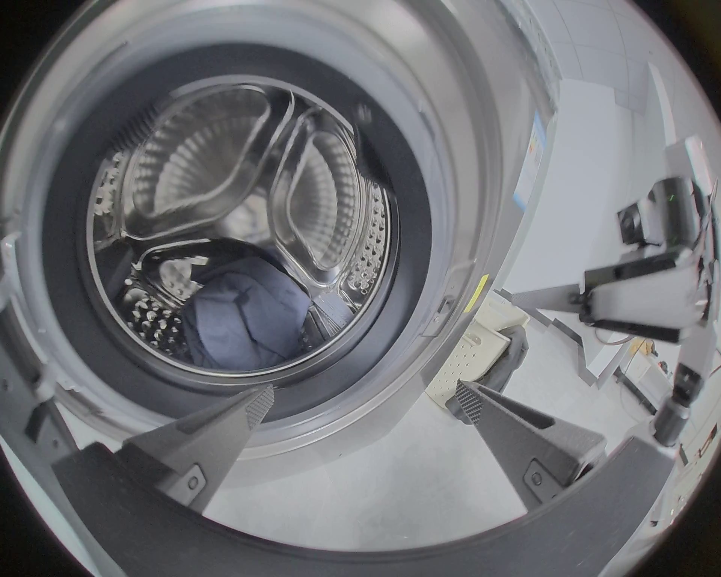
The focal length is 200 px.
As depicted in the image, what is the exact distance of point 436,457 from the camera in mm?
432

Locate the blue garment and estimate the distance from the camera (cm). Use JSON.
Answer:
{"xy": [244, 316], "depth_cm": 32.4}

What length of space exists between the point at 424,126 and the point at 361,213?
332 millimetres

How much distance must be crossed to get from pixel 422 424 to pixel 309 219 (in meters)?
0.673

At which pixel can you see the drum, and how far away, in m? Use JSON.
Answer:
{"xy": [226, 166], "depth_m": 0.254}

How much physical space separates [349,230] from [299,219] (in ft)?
0.403

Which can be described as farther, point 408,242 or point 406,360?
point 406,360

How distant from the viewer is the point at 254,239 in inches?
13.58

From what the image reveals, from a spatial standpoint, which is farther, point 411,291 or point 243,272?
point 243,272

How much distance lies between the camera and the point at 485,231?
7.16 inches

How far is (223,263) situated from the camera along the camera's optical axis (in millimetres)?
326

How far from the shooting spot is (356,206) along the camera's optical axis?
420mm

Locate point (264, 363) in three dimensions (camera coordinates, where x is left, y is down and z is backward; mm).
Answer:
(174, 138, -322)

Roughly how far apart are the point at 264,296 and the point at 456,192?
13.24 inches

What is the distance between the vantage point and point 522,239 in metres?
1.729

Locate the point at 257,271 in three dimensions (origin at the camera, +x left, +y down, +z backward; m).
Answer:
(0.188, -0.029, -0.333)

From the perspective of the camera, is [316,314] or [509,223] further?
[316,314]

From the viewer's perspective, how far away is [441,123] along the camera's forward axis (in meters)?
0.102

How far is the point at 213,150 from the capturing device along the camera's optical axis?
0.231 m
